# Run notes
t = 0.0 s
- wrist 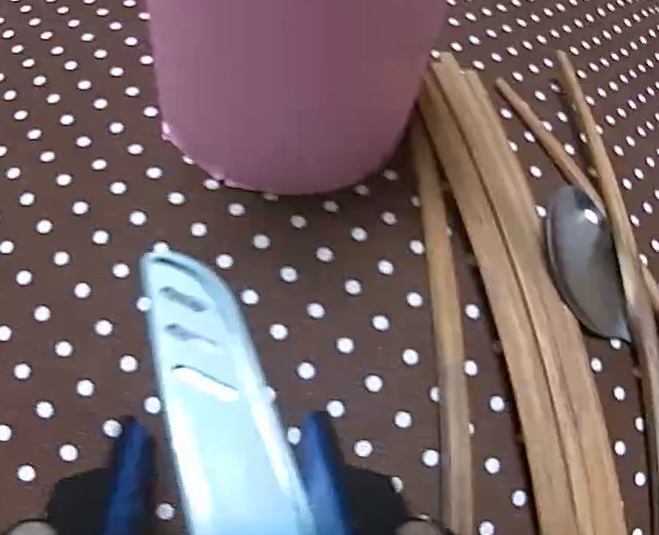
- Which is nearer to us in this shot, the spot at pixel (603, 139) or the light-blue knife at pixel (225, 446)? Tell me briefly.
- The light-blue knife at pixel (225, 446).
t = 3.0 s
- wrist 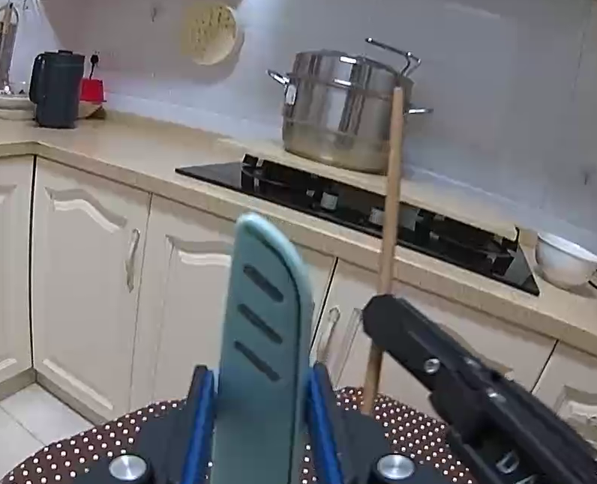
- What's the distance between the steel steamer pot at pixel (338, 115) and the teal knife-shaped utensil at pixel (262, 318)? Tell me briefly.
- approx 84.8 centimetres
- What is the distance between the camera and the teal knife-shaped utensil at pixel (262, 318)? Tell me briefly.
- Maybe 11.8 centimetres.
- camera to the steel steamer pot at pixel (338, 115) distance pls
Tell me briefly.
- Maybe 91.4 centimetres.
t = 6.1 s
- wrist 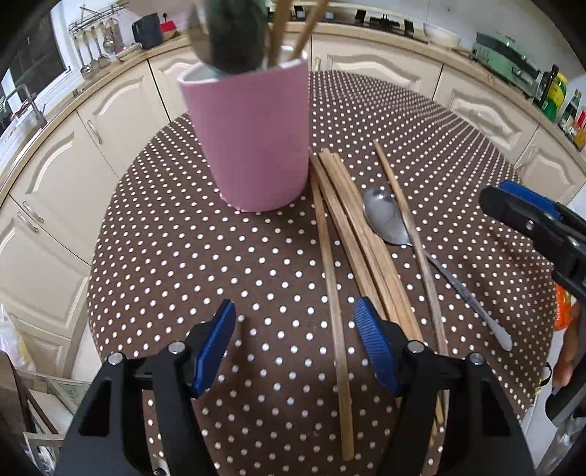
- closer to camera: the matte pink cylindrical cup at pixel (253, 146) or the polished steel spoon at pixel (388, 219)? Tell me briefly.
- The matte pink cylindrical cup, by the look of it.
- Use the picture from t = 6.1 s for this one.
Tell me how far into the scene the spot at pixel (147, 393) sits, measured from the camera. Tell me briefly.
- Roughly 10.8 centimetres from the viewpoint.
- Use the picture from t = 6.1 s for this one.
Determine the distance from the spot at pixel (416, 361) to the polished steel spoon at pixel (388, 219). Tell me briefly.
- 12.0 centimetres or so.
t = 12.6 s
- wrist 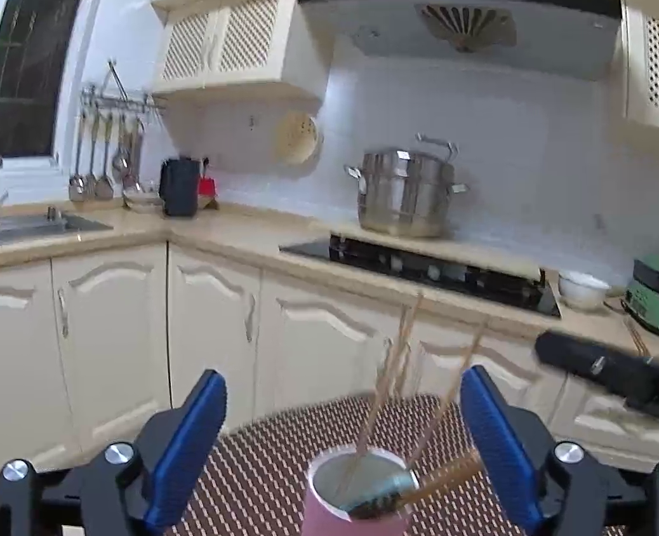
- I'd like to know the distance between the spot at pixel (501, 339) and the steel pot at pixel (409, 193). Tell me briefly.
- Somewhere around 46.1 centimetres.
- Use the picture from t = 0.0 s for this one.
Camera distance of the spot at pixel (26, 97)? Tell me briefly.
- Somewhere near 16.2 centimetres.
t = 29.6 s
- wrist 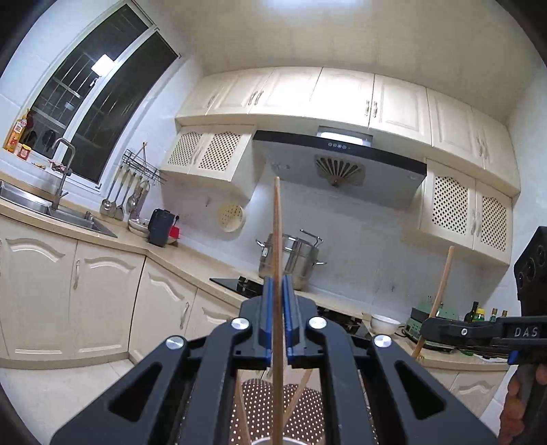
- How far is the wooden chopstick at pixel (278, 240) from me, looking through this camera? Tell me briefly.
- Roughly 13.6 centimetres.
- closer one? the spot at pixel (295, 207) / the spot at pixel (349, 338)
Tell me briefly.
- The spot at pixel (349, 338) is closest.
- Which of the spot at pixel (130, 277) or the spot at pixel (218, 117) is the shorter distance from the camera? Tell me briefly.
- That would be the spot at pixel (130, 277).
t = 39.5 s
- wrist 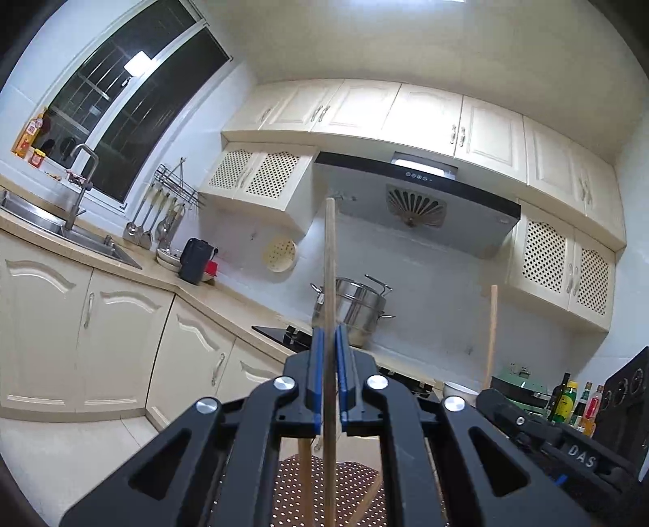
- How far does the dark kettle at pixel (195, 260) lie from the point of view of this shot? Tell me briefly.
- Depth: 117.9 centimetres.
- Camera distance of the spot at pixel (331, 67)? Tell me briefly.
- The spot at pixel (331, 67) sits about 120.9 centimetres away.
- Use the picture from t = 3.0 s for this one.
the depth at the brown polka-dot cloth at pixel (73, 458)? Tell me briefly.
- Approximately 30.2 centimetres.
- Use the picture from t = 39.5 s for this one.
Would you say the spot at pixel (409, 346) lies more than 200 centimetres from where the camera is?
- No
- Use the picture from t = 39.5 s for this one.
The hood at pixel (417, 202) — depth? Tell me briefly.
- The camera is 103.3 centimetres from the hood at pixel (417, 202).
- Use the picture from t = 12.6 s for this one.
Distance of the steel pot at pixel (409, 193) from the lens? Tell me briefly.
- 101.8 centimetres from the camera.
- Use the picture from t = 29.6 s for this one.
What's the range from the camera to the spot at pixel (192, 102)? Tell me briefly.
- It's roughly 141.6 centimetres from the lens.
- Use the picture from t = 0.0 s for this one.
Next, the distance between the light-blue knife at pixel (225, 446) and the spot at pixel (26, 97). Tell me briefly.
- 13.5 centimetres
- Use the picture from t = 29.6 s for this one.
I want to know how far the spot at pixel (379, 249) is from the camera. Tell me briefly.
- Its depth is about 118.8 centimetres.
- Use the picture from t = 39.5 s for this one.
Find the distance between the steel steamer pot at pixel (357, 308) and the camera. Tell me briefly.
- It's 95.5 centimetres away.
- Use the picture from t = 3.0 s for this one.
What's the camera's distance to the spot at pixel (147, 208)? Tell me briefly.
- I'd estimate 87.9 centimetres.
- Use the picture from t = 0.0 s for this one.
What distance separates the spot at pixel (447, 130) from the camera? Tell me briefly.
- Close to 17.8 centimetres.
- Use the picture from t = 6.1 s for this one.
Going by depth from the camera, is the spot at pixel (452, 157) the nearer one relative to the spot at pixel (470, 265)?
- No
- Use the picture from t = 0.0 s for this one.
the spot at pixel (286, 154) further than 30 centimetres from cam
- No
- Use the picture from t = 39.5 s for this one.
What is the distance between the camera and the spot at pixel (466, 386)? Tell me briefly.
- About 103.2 centimetres from the camera.
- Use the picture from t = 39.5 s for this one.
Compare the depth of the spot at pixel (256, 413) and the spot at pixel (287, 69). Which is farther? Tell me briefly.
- Looks like the spot at pixel (287, 69).
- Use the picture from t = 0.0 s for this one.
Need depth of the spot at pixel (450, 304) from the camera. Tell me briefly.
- Estimated at 15.1 centimetres.
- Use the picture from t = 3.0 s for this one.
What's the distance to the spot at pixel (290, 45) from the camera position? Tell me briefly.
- 124.2 centimetres or so.
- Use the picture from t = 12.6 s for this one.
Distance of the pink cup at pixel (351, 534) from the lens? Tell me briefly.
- Roughly 21.6 centimetres from the viewpoint.
